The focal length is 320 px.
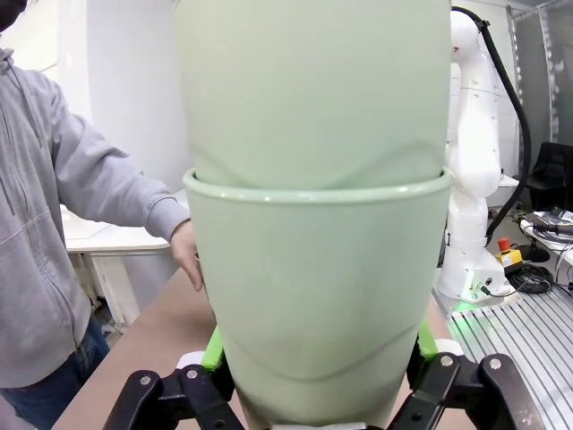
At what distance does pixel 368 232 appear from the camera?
6.7 cm

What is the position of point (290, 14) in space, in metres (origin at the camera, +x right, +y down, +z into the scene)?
(0.000, -0.039, 0.053)

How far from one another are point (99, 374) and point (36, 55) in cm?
343.3

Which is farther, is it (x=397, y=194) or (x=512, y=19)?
(x=512, y=19)

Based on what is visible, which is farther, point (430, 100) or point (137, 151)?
point (137, 151)

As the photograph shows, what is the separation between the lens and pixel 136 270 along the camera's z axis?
6.745ft

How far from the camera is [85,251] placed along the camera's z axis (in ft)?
3.64

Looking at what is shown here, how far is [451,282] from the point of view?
783 millimetres

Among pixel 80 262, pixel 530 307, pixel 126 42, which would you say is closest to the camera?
pixel 530 307

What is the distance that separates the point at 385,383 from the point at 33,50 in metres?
3.79

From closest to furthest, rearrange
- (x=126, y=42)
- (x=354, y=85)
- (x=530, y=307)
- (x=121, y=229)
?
(x=354, y=85)
(x=530, y=307)
(x=121, y=229)
(x=126, y=42)

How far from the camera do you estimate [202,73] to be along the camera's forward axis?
64mm

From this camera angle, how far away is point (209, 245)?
7.9cm

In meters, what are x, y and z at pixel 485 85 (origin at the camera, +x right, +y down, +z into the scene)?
(0.435, -0.298, 0.581)

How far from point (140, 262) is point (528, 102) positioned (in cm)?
412.0

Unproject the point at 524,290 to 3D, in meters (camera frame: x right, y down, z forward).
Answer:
(0.675, 0.200, 0.744)

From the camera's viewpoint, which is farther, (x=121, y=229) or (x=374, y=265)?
(x=121, y=229)

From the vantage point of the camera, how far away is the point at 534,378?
1.509 feet

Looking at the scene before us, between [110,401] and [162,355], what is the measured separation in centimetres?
13.2

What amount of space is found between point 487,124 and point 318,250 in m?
0.73

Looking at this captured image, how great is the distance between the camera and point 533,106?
269.3 centimetres

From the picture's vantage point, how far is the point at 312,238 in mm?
67

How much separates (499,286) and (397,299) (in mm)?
880
